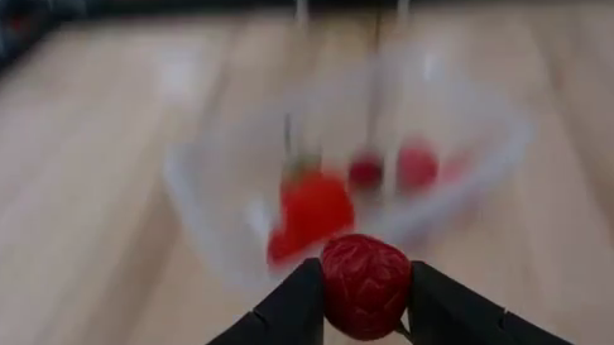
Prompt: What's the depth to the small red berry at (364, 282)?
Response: About 95 millimeters

